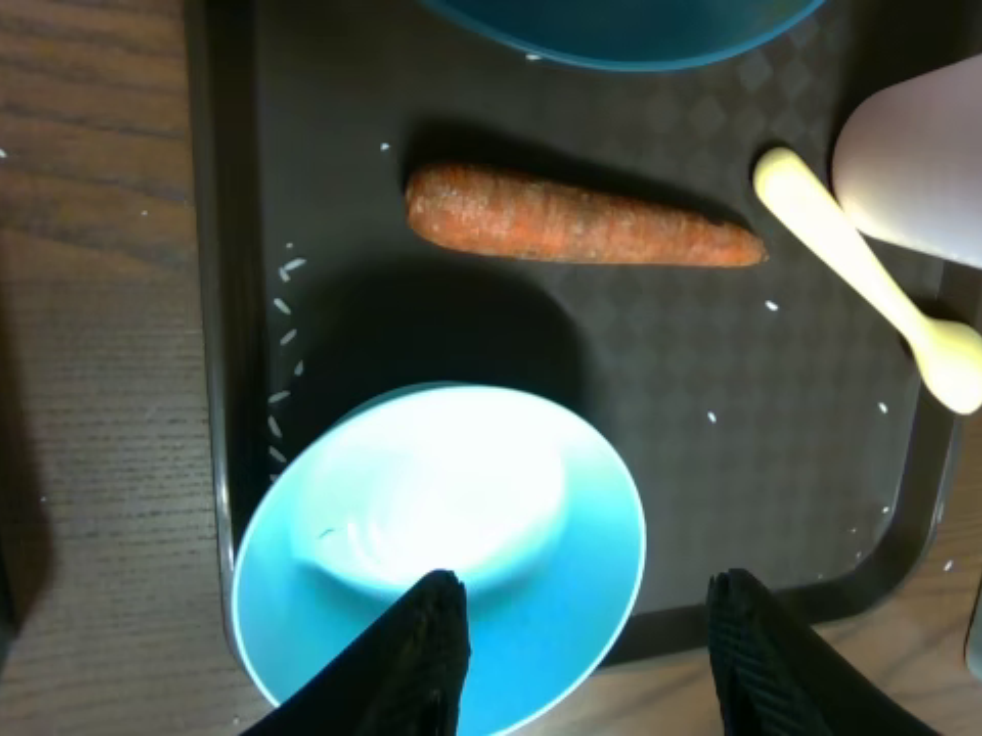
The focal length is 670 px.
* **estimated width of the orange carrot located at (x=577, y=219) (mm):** 23
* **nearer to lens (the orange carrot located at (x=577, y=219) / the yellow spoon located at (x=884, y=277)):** orange carrot
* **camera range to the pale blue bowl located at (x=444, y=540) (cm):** 23.8
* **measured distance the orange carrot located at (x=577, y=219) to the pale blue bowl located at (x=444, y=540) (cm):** 12.2
